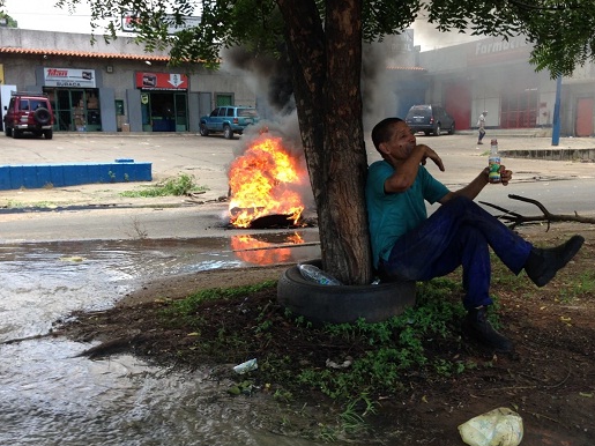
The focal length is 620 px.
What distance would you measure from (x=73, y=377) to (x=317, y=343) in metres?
1.45

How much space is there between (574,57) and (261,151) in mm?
4898

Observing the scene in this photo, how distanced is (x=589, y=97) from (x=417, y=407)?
126 ft

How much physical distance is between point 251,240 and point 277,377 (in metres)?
5.28

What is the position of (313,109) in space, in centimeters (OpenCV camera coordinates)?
(11, -75, 409)

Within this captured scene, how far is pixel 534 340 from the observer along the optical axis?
3925mm

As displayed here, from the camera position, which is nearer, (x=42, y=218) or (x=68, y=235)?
(x=68, y=235)

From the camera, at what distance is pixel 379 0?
18.2 feet

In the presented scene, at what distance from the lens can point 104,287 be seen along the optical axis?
5881 millimetres

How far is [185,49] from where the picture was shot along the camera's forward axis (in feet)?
19.4

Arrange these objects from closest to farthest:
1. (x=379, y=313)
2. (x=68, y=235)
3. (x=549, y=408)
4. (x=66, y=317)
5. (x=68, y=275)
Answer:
(x=549, y=408) < (x=379, y=313) < (x=66, y=317) < (x=68, y=275) < (x=68, y=235)

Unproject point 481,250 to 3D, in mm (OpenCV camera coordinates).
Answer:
(1069, 159, 3592)

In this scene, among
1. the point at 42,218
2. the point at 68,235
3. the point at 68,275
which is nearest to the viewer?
the point at 68,275

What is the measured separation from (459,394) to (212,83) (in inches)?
1510

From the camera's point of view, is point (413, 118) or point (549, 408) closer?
point (549, 408)

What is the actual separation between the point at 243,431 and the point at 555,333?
7.50 feet

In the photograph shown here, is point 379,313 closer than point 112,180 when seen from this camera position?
Yes

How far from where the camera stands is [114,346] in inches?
160

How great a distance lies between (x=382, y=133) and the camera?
390cm

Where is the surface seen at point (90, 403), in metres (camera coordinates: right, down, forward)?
(-1.10, 0.96, 3.24)

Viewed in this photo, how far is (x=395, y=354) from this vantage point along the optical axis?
3533 mm

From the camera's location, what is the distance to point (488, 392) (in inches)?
128

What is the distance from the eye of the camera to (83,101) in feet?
121
